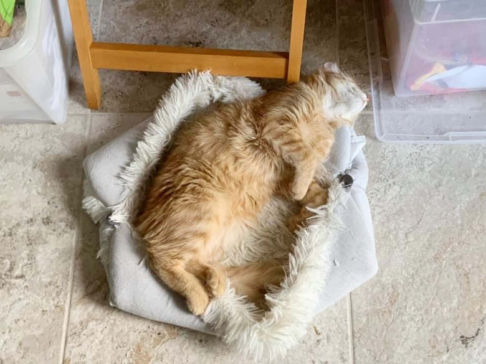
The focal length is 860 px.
The cat bed — how wide is it in reality? Roughly is fine.
0.5 metres.
how long is the sleeping cat at pixel (239, 183) actually, not in the image
Roughly is fine.
0.4 metres.
How far away from the viewer does the sleeping cat at pixel (239, 183) sit? Roughly is fine.
1.4 metres.
how far away is the cat bed from the camera in this shot
Roughly is fine.
1.4 metres.
